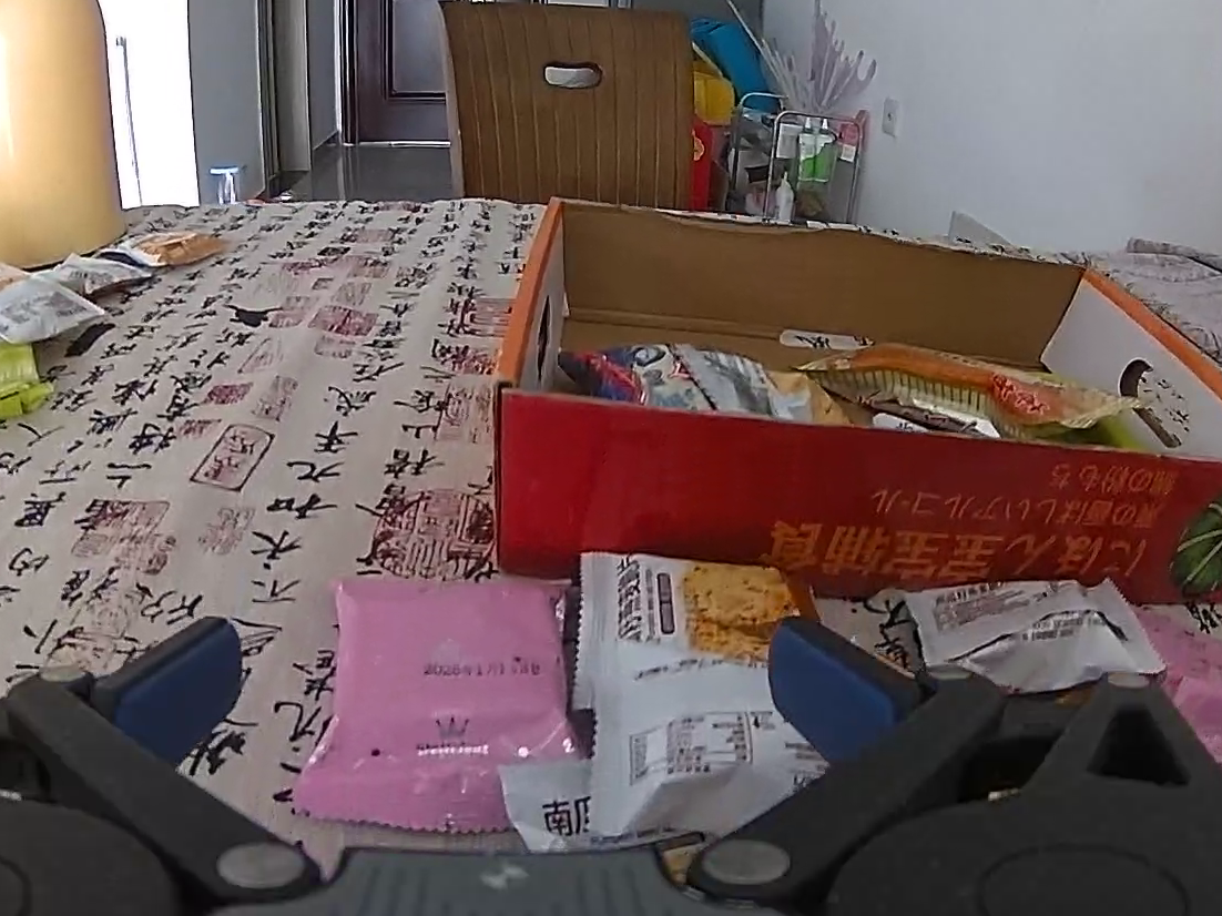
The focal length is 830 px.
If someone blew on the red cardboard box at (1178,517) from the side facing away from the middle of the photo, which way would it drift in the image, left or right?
Left.

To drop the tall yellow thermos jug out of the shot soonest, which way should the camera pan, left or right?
Right.

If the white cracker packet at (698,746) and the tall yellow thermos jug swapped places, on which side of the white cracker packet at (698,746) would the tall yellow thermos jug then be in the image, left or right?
Right.

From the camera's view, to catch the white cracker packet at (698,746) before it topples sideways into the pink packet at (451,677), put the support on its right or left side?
Left.

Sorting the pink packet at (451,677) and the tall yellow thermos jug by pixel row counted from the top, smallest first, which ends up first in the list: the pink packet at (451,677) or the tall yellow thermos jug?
The tall yellow thermos jug.

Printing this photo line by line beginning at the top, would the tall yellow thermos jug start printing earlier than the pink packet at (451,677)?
Yes.

